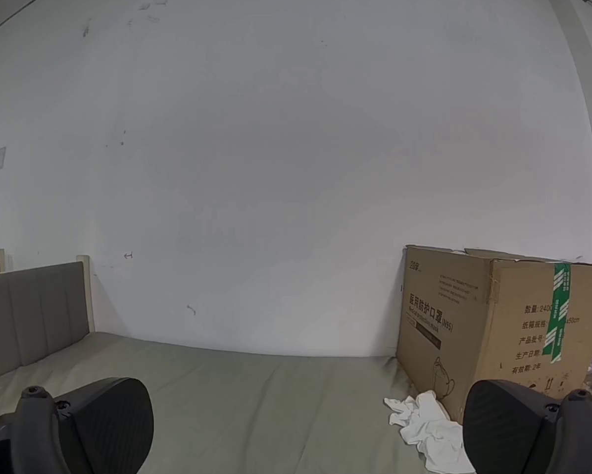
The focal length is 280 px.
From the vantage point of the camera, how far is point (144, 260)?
1189 mm

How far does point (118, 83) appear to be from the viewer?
3.884 feet

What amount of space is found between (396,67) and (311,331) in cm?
129.2

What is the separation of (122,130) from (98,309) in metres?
0.92

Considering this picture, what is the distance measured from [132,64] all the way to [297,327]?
5.262 ft

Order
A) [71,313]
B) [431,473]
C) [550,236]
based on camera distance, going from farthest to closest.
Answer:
[550,236], [71,313], [431,473]

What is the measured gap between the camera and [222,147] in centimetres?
117.2

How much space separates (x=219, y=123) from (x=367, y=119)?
0.65 meters

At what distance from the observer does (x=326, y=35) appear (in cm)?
115.1

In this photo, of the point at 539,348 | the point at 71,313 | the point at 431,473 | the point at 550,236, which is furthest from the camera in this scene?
the point at 550,236

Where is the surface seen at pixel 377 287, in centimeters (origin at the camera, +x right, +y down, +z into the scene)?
(35.1, 21.5, 115.9)

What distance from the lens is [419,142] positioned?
1.14m

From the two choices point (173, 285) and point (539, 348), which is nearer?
point (539, 348)

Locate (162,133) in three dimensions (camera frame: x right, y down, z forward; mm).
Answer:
(-629, -488, 1180)

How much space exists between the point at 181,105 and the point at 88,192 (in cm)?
65.0

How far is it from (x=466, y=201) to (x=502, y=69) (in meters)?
0.87

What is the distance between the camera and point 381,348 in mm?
1157

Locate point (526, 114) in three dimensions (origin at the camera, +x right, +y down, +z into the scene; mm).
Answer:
(1260, -703, 1112)

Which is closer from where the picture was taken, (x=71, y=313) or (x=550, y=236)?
(x=71, y=313)

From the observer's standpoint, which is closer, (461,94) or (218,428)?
(218,428)

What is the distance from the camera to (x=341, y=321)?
45.79 inches

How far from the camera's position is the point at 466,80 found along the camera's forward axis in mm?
1124

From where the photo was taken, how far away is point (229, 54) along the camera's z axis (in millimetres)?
1168
